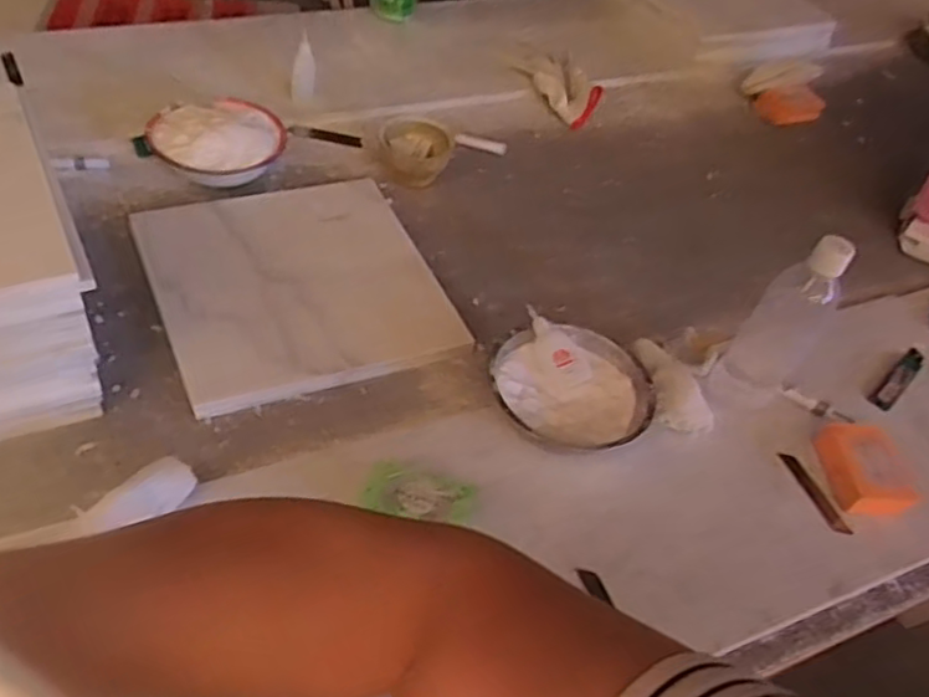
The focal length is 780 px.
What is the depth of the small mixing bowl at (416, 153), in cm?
105.9
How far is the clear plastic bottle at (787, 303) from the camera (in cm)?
79.4
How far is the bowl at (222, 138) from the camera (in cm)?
100.1
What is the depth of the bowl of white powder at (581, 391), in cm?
80.0
